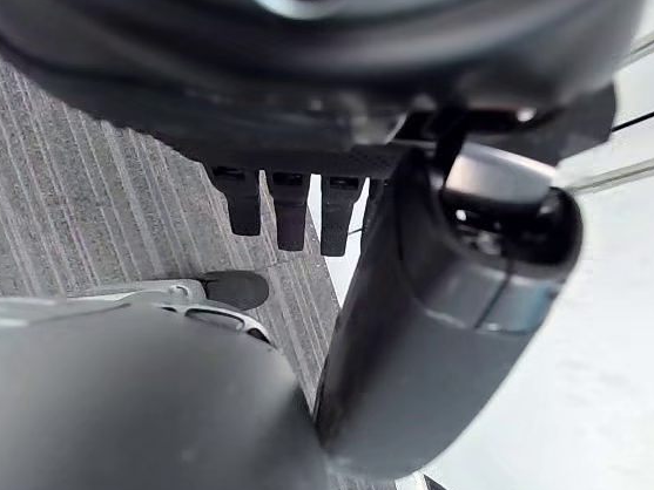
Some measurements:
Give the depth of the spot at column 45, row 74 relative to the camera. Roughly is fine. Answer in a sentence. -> The spot at column 45, row 74 sits about 56 mm away.
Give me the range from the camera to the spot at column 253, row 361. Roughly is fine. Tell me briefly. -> Around 104 mm.
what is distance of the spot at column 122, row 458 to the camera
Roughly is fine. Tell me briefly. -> Estimated at 66 mm.
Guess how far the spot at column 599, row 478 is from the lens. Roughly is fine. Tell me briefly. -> Around 307 mm.
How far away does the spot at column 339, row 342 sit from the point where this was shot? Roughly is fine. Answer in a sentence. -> It's roughly 75 mm from the lens.
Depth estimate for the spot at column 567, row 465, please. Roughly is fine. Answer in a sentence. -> The spot at column 567, row 465 sits about 336 mm away.
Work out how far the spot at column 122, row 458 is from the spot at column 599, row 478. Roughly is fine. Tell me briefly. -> Close to 414 mm.
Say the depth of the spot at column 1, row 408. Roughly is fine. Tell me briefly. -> Estimated at 71 mm.
